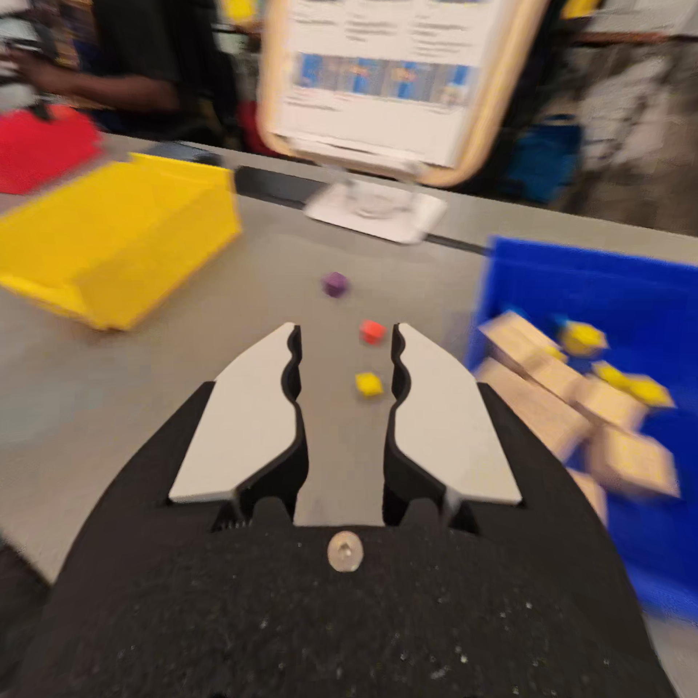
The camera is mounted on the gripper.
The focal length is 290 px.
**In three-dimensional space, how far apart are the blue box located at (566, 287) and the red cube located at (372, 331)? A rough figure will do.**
~23cm

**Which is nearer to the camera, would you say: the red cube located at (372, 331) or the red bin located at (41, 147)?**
the red cube

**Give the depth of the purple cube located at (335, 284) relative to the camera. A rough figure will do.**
~41cm

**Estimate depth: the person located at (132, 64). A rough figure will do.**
~96cm

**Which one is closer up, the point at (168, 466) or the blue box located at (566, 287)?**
the point at (168, 466)

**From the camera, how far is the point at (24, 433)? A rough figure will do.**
~32cm

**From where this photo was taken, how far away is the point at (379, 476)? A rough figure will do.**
~28cm

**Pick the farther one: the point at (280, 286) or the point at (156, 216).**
the point at (156, 216)

